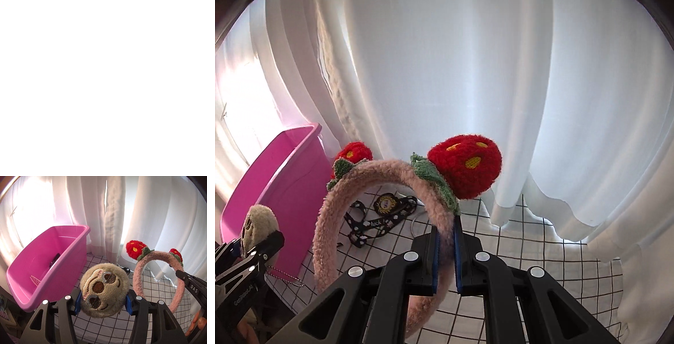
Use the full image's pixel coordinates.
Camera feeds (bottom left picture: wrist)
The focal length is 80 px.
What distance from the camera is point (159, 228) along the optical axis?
0.205 m

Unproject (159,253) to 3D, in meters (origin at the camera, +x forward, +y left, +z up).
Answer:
(0.165, -0.141, 0.023)

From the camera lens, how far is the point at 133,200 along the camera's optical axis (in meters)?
0.201

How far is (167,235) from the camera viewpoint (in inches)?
9.44

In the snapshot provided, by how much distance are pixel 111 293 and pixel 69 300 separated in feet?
0.150

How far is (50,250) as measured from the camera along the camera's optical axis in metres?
0.362

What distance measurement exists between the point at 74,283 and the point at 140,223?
33.7 cm

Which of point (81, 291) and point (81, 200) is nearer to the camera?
point (81, 291)

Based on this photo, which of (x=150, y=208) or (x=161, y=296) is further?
(x=161, y=296)

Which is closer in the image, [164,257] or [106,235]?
[164,257]

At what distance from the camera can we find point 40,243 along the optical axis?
11.28 inches

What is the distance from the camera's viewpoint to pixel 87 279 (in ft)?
0.307

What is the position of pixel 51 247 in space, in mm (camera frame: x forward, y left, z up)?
(363, 286, 81)

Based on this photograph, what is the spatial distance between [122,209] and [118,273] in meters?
0.236

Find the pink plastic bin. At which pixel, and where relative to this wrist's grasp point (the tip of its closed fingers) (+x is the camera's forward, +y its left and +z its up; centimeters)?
(77,258), offset (15.1, 9.4, 4.8)

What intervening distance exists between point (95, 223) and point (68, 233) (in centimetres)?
14.3

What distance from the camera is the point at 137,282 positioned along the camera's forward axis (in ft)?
0.494

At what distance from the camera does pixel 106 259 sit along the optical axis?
1.433ft

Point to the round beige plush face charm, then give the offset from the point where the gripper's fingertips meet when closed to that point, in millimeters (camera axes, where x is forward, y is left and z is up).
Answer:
(104, 291), offset (-49, -1, 4)
